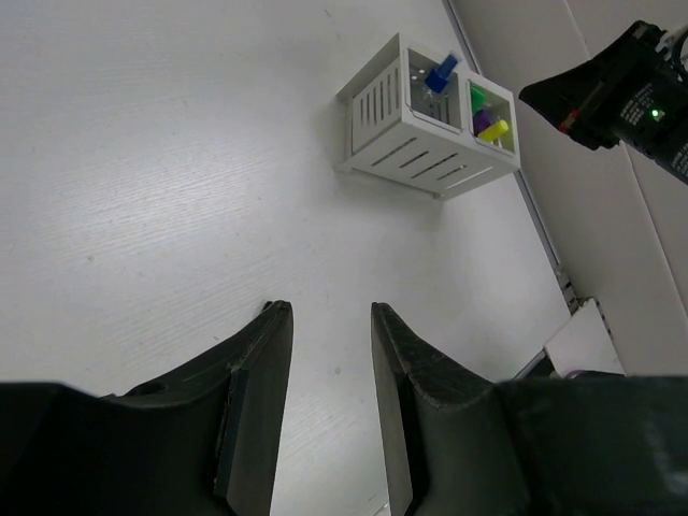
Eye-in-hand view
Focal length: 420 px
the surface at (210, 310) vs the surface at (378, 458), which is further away the surface at (378, 458)
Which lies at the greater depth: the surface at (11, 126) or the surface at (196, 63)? the surface at (196, 63)
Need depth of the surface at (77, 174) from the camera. about 36.6 cm
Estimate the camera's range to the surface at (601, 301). about 76.5 cm
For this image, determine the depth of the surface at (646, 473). about 2.9 cm
